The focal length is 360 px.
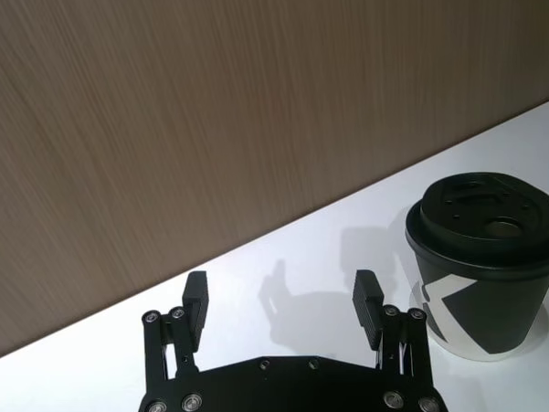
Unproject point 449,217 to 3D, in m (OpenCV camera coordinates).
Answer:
(0.102, 0.007, 0.210)

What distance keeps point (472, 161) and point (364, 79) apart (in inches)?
7.66

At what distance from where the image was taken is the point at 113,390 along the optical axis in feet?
0.927

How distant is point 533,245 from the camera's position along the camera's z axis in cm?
18.3

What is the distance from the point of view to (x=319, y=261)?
0.371 m

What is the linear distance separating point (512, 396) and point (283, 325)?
0.541 feet

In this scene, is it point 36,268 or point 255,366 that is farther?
point 36,268

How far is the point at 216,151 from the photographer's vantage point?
367mm

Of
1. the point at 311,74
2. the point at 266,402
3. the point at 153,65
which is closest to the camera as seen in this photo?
the point at 266,402

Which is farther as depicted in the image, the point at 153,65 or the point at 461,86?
the point at 461,86

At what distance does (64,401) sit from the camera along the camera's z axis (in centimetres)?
28.2

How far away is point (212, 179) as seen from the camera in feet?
1.235

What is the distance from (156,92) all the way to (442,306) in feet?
0.930

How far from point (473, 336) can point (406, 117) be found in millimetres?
321

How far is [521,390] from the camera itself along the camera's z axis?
22.4cm

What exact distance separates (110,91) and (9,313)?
22.9 centimetres

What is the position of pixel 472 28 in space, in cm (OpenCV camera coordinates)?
(26.0, -23.3, 47.3)

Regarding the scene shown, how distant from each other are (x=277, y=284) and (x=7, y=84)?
0.280m

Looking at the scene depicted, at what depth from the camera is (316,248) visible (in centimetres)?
38.9

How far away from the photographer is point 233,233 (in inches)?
16.33

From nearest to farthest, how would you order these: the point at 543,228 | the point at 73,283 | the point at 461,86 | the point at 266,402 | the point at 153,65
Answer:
the point at 266,402 → the point at 543,228 → the point at 153,65 → the point at 73,283 → the point at 461,86

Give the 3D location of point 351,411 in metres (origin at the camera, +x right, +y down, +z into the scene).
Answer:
(0.022, 0.060, 0.104)
